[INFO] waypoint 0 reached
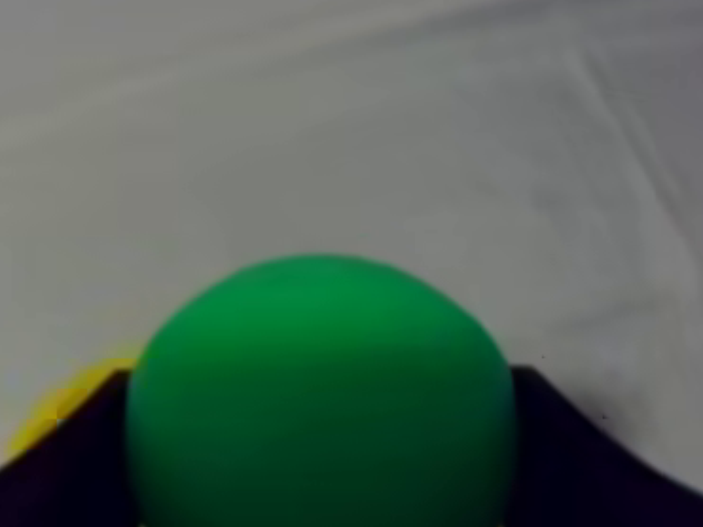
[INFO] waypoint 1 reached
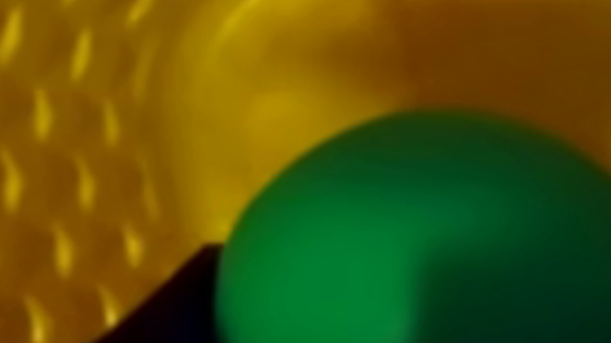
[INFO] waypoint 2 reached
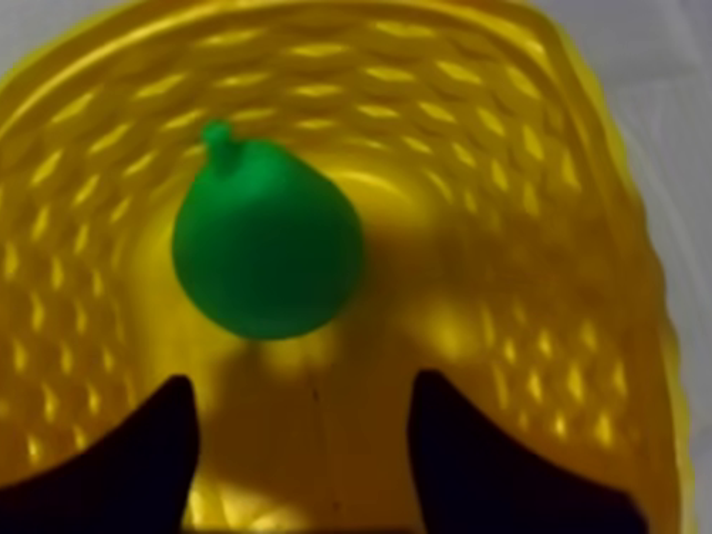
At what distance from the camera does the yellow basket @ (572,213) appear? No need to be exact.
Approx. 0.15 m.
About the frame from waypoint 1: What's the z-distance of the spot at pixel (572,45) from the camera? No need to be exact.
Approx. 0.19 m.
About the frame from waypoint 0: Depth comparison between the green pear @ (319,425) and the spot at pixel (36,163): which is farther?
The spot at pixel (36,163).
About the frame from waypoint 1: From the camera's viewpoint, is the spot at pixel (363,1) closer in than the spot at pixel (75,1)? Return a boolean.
False
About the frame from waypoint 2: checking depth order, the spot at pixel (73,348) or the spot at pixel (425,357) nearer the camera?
The spot at pixel (73,348).
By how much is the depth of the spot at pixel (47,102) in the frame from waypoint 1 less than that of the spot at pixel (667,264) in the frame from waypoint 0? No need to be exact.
0.20 m.
